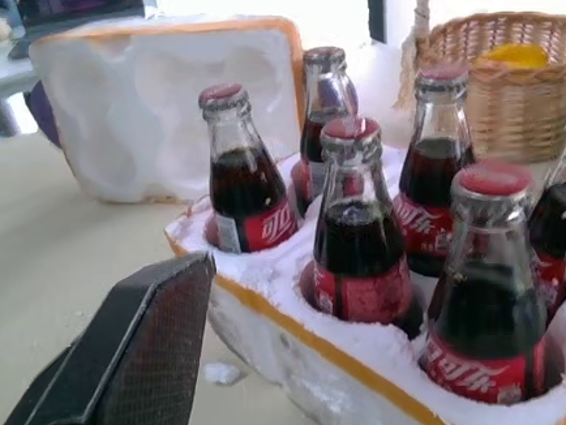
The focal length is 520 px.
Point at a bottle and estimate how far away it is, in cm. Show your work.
Position in the image: (256, 219)
Opposite edges: (234, 84), (259, 249)
Span in pixels = sqrt((259 - 234)^2 + (249 - 84)^2) = 167 px
Real span: about 9.5 cm
Distance = focal length * real span / span in pixels = 520 * 9.5 / 167 = 29.6 cm
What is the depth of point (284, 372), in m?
0.30
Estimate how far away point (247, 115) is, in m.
0.28
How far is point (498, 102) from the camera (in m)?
0.50
